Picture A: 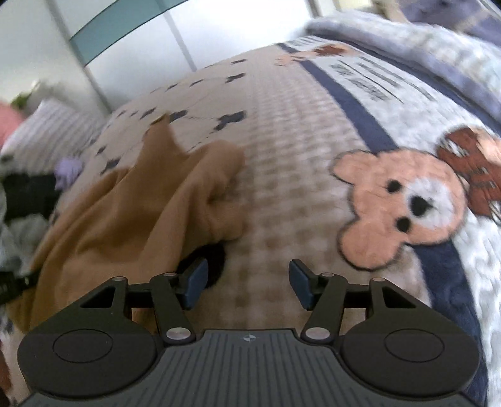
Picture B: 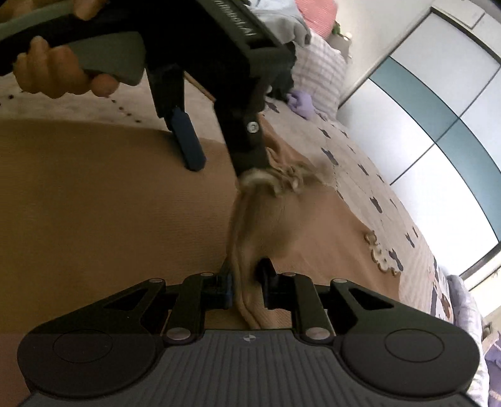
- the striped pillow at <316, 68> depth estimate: 839 millimetres
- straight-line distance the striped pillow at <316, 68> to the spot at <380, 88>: 1115 millimetres
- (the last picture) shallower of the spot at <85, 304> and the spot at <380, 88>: The spot at <85, 304>
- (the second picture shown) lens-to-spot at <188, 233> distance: 156 millimetres
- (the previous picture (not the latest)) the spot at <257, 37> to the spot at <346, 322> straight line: 1608 millimetres
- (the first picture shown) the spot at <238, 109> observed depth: 420 millimetres
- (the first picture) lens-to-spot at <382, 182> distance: 180 millimetres
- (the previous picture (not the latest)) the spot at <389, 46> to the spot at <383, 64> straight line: 56 millimetres
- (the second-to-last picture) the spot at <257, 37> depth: 1249 millimetres
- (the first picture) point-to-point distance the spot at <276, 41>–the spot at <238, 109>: 1234 millimetres
